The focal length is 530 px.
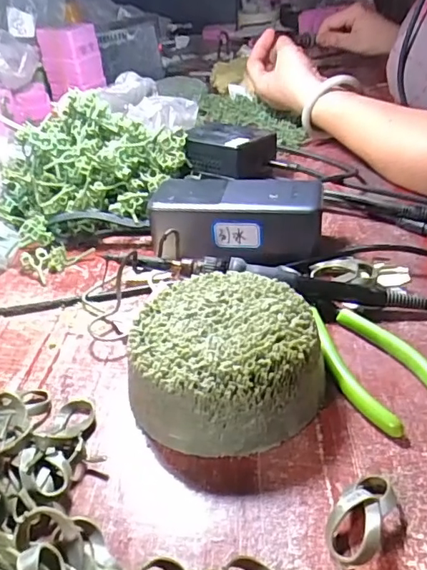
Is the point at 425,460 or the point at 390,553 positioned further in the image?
the point at 425,460

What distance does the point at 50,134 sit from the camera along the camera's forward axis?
46.2cm

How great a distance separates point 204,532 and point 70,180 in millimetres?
327

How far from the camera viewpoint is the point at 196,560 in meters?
0.228

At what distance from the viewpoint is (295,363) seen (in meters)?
0.265

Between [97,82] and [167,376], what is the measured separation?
2.064ft

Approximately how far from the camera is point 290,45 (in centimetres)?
59.5

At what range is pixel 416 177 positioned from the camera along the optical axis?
0.471 meters

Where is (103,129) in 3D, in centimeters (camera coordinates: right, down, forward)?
(-9.8, -13.7, 46.5)

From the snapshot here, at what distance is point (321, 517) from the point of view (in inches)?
9.41

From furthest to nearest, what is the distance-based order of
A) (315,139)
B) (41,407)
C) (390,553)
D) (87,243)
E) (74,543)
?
(315,139) > (87,243) > (41,407) > (390,553) > (74,543)

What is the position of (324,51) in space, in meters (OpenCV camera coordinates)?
(0.160, -0.337, 0.768)

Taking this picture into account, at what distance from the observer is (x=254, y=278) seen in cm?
32.0

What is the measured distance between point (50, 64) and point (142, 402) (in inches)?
25.16

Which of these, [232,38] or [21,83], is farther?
[232,38]

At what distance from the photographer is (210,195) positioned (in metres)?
0.400

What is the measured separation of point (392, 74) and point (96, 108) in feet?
1.019

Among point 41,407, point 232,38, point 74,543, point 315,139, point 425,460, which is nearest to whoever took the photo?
point 74,543

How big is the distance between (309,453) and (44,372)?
0.557 feet

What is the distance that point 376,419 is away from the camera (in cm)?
27.8

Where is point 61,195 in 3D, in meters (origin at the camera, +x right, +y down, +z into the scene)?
(-0.131, -0.077, 0.452)

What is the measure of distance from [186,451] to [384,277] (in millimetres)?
193
